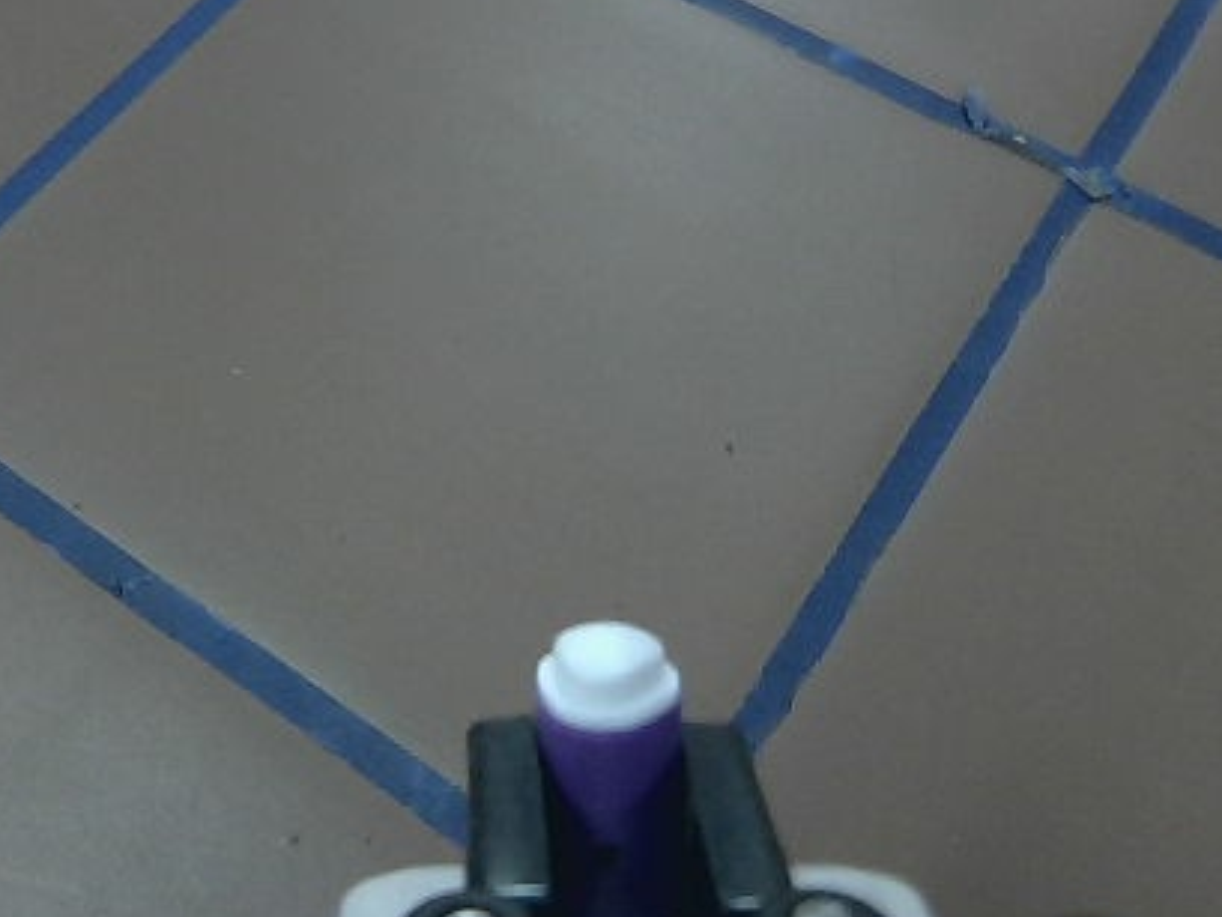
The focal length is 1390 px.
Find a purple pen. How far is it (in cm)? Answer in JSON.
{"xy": [605, 682], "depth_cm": 13.7}
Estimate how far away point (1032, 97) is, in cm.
40.4
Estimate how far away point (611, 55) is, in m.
0.414
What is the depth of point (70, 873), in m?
0.300
